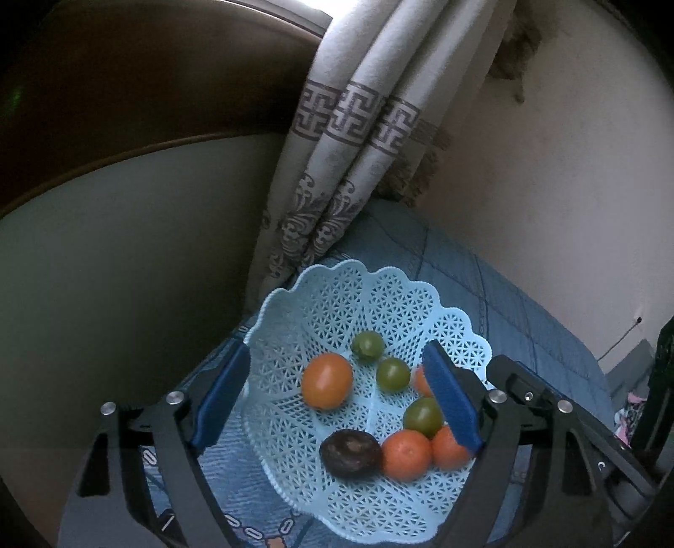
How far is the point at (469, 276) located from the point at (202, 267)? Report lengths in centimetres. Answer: 40.1 centimetres
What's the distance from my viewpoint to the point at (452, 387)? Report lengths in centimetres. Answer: 8.0 centimetres
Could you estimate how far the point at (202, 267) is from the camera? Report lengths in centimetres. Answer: 24.6 centimetres
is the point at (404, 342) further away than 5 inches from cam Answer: Yes
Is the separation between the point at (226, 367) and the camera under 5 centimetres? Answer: No
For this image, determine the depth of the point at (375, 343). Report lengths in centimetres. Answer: 20.6 centimetres
